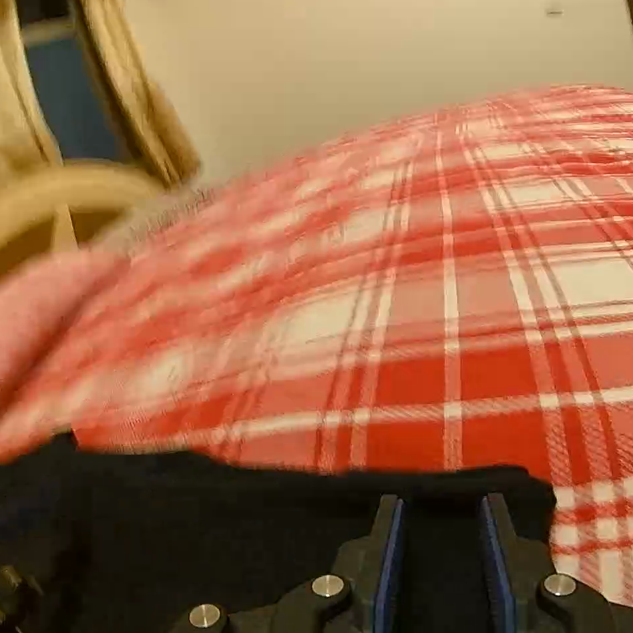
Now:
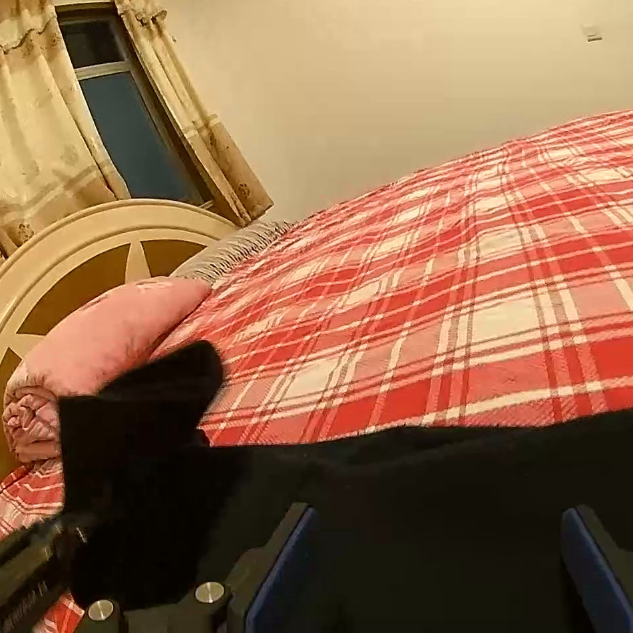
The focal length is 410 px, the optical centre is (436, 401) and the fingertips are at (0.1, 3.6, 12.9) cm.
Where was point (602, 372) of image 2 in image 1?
[378, 399]
